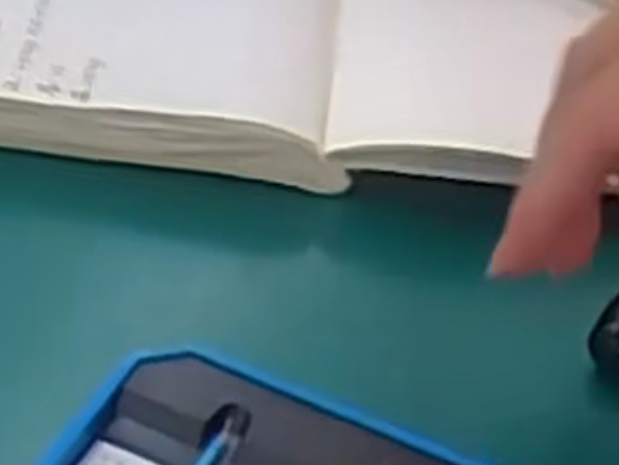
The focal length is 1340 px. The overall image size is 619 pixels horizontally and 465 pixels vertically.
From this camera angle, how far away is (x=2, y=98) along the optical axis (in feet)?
1.164

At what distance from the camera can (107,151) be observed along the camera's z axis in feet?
1.199

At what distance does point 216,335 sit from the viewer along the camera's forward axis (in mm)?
379

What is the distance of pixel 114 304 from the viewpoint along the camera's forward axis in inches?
14.87

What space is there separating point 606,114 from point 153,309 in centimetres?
16.1

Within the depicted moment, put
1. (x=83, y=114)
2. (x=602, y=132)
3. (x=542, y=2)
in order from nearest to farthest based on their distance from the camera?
1. (x=602, y=132)
2. (x=83, y=114)
3. (x=542, y=2)

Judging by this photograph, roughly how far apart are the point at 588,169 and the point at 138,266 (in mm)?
150

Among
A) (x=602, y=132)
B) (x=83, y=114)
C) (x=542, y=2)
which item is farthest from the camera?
(x=542, y=2)

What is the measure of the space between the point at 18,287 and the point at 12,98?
55 mm

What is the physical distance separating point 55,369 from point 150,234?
4.6 cm

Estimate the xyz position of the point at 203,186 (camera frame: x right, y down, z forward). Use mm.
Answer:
(-29, -13, 370)

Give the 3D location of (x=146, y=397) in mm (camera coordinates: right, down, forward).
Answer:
(-34, 34, 279)

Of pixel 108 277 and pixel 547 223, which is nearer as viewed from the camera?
pixel 547 223

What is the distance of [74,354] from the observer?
37.3 cm

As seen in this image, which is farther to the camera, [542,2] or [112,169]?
[542,2]

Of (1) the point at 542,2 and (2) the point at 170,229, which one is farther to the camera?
(1) the point at 542,2

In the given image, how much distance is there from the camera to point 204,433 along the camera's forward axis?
0.278m

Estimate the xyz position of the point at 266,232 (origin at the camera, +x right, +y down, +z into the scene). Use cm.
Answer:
(-1.2, 0.0, 37.5)

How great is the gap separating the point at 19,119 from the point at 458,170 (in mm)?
119

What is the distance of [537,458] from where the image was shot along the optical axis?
32.1cm

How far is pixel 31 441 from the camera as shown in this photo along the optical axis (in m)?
0.366

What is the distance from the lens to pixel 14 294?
14.70 inches
